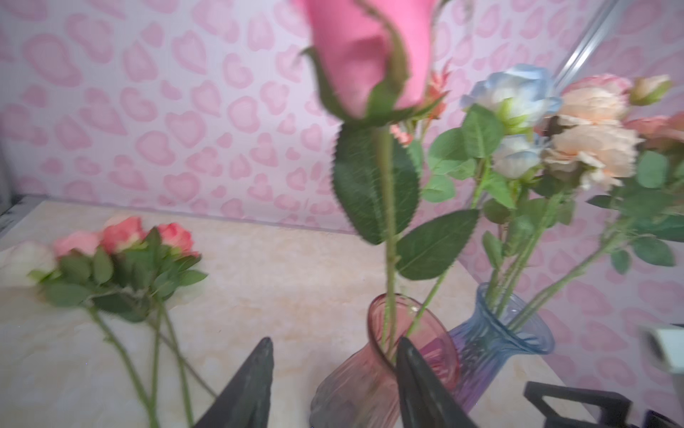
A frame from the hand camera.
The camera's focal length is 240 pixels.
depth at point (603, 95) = 10.7 inches
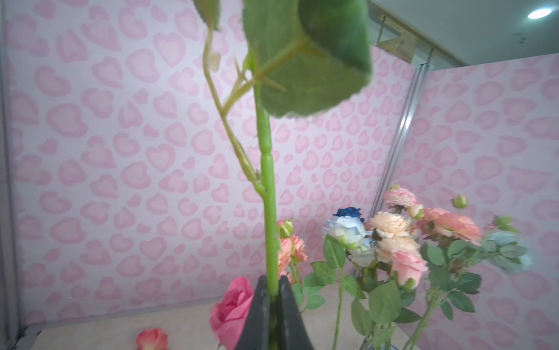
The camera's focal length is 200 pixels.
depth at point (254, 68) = 2.6 inches
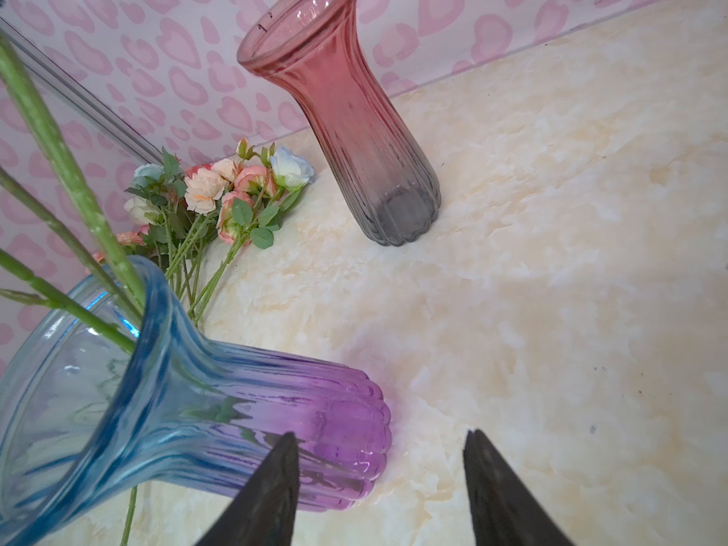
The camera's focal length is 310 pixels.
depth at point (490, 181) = 13.3 inches
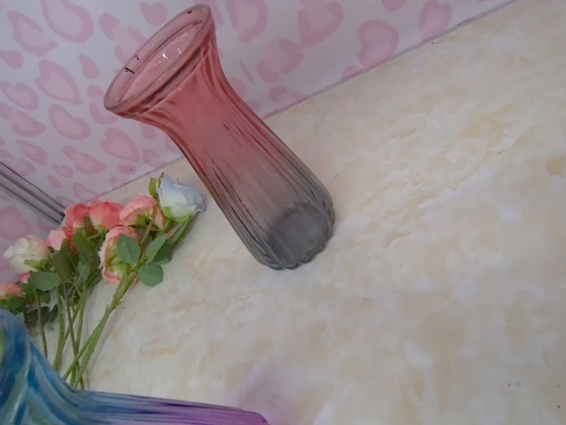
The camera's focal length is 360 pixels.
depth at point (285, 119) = 22.1 inches
